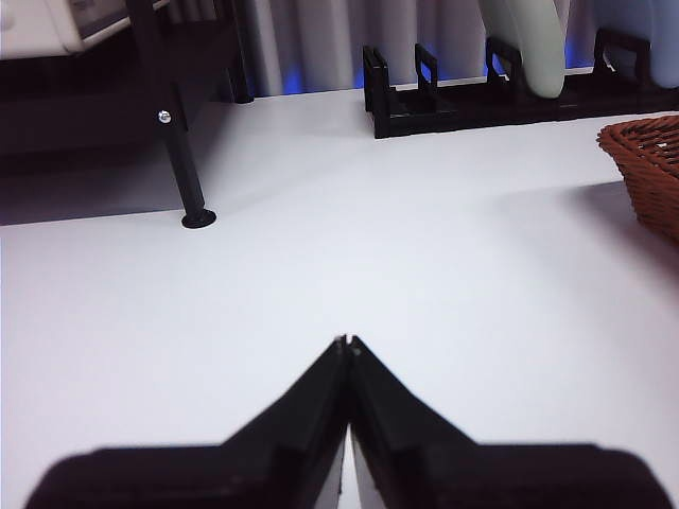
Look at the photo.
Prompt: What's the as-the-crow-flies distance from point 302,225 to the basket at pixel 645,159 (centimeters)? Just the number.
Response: 25.1

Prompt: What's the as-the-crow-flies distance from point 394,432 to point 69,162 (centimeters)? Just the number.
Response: 58.8

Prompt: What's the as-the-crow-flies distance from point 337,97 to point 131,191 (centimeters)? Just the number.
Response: 35.6

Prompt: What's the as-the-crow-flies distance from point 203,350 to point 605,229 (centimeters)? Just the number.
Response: 30.2

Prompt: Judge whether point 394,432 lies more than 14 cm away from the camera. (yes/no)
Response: No

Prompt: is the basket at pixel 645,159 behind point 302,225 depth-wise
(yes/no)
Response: No

